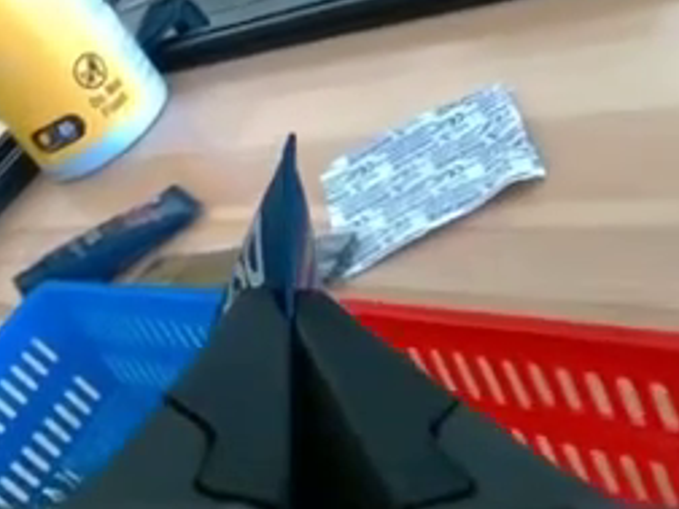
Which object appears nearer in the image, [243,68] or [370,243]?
[370,243]

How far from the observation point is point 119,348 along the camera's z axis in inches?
13.28

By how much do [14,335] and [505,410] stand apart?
20.0 centimetres

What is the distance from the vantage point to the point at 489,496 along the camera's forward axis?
0.211 ft

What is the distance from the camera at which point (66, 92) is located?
21.08 inches

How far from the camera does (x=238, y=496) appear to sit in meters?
0.061

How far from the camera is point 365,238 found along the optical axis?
0.365 meters

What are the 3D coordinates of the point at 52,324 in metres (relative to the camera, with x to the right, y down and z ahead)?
(-0.117, 0.029, 0.346)

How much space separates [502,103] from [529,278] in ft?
0.339

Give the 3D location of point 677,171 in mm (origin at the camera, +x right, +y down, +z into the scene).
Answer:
(110, -28, 306)

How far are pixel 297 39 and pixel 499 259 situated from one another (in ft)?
0.915

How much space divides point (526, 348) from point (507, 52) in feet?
0.779

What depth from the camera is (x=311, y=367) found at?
0.088 m

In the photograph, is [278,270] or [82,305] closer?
[278,270]

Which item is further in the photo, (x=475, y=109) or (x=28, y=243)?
(x=28, y=243)

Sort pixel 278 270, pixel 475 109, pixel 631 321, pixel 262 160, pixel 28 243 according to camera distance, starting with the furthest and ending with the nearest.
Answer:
pixel 28 243 > pixel 262 160 > pixel 475 109 > pixel 631 321 > pixel 278 270

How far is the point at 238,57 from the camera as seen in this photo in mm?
586

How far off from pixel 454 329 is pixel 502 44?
238 millimetres

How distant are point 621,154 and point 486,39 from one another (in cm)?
13.1

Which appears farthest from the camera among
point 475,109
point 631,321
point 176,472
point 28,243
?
point 28,243

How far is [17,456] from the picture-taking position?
33.4 cm

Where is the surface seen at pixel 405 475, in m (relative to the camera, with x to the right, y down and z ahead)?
(0.005, 0.016, 0.067)

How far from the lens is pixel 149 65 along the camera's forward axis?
58.6cm
